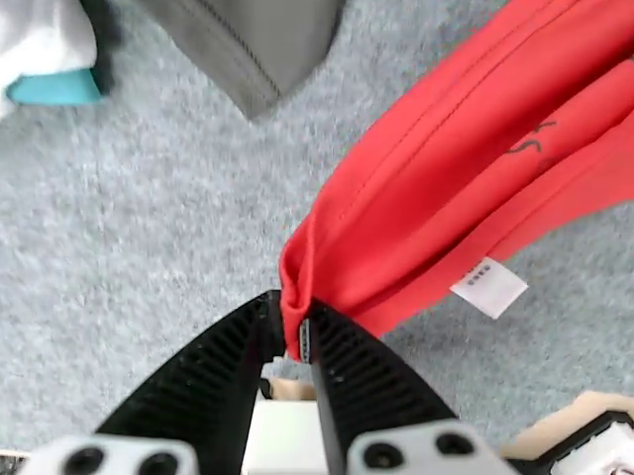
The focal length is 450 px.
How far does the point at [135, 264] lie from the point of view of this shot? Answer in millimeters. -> 234 mm.
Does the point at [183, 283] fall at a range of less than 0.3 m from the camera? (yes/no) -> Yes.
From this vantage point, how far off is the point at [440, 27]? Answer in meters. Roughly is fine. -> 0.19 m.
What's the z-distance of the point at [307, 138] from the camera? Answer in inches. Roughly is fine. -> 8 in.
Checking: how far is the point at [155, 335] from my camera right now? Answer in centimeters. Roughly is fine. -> 25 cm.
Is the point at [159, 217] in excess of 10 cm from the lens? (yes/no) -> Yes.
